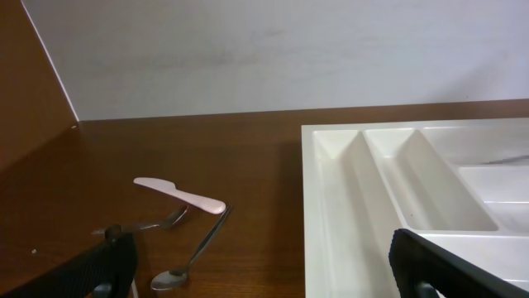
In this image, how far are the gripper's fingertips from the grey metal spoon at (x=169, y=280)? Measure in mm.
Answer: 218 mm
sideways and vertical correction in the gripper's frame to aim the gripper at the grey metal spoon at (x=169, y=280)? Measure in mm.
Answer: left: 95 mm and down: 162 mm
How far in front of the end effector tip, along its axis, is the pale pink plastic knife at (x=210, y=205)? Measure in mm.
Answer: 219 mm
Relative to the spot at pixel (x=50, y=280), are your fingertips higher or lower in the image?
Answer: higher
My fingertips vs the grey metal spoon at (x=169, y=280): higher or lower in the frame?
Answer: higher
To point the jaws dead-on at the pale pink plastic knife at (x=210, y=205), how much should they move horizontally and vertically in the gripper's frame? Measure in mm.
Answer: left: 74 mm and down: 154 mm
